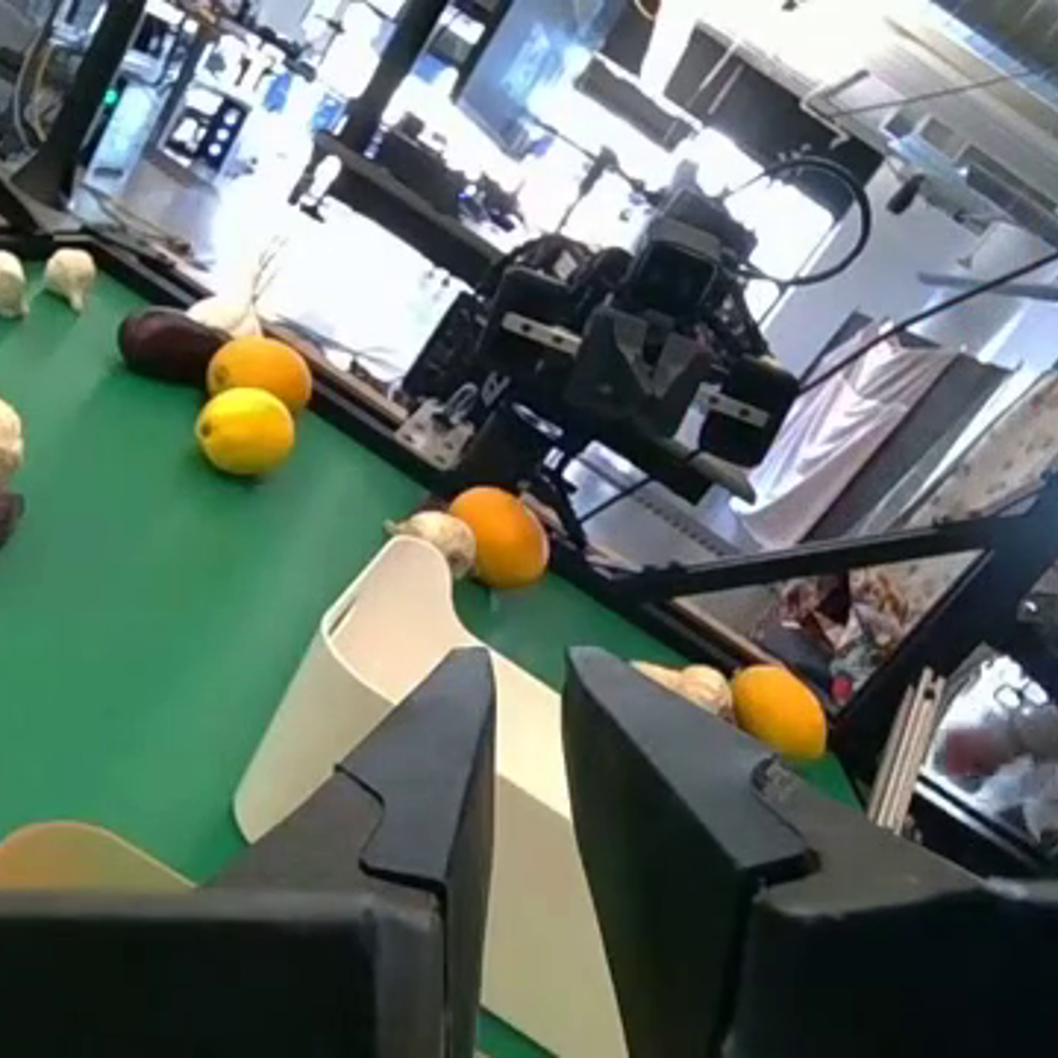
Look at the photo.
Is the yellow lemon at <242, 427> under 0.022 m across?
(A) Yes
(B) No
(B)
Horizontally speaking, does the yellow lemon at <242, 427> need to move left or right to be in the middle of the image?
(A) left
(B) right
(B)
